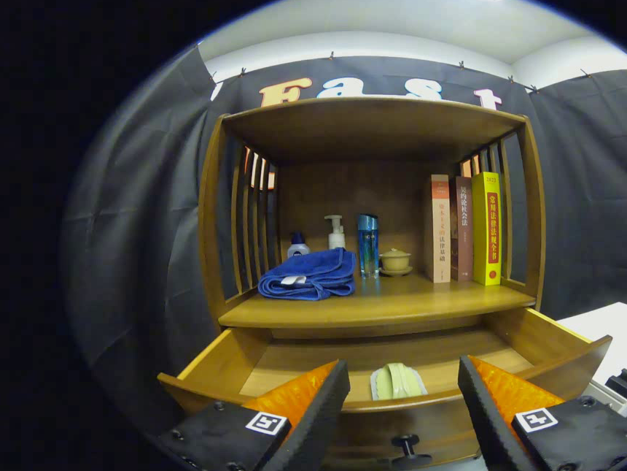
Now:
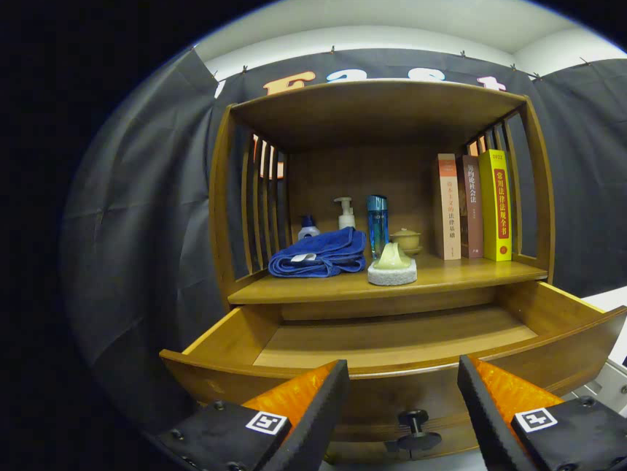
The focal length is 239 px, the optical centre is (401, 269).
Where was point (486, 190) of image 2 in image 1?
[478, 213]
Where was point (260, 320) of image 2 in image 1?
[250, 340]
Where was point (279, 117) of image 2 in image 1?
[271, 129]
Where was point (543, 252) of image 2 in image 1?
[532, 276]
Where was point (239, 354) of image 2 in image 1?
[231, 374]
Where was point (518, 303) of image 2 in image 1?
[505, 326]
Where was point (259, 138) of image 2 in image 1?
[250, 150]
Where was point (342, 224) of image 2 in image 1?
[332, 243]
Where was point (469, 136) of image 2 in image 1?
[463, 155]
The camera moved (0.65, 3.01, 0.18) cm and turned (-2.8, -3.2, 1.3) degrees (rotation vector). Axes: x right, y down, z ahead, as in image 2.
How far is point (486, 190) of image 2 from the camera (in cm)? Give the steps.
Match in image 1: (478, 213)
Lens distortion: too large to triangulate
Depth by eye ≈ 48.3 cm
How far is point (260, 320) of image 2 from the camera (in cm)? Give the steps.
Match in image 1: (250, 340)
Lens distortion: too large to triangulate
Depth by eye ≈ 38.0 cm
